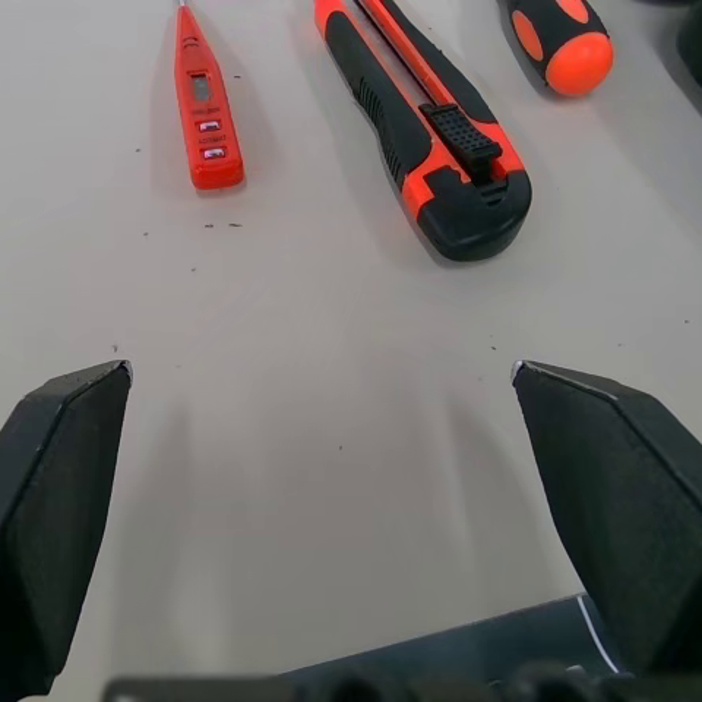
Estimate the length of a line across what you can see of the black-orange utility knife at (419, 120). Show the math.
Physical span ≈ 3.6 cm
Opposite edges: (380, 140), (477, 92)
Span in pixels = √((477 − 380)² + (140 − 92)²) = 108 px
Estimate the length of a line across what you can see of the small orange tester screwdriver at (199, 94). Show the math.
Physical span ≈ 1.6 cm
Opposite edges: (179, 98), (225, 90)
Span in pixels = √((225 − 179)² + (98 − 90)²) = 47 px
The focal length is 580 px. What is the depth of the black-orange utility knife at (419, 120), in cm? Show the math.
Depth = focal length × physical span / span in pixels = 580 × 3.6 / 108 = 19.3 cm
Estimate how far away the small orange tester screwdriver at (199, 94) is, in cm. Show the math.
Depth = focal length × physical span / span in pixels = 580 × 1.6 / 47 = 19.7 cm
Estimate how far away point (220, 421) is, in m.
0.156
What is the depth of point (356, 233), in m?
0.184
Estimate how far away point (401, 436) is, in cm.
15.2
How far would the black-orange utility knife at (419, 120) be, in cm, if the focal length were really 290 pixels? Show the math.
Depth = focal length × physical span / span in pixels = 290 × 3.6 / 108 = 9.7 cm
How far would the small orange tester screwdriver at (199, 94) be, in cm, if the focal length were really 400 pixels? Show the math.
Depth = focal length × physical span / span in pixels = 400 × 1.6 / 47 = 13.6 cm
